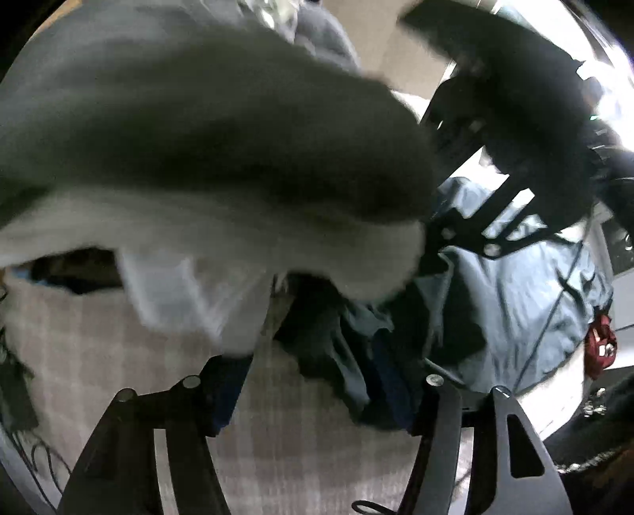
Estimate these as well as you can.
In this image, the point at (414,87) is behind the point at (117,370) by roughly 16.4 centimeters.
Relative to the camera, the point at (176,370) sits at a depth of 14.6 centimeters.
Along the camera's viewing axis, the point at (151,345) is 14.6 centimeters out.
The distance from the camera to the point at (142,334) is 14.5 centimeters.
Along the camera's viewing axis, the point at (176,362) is 14.8 centimeters out.
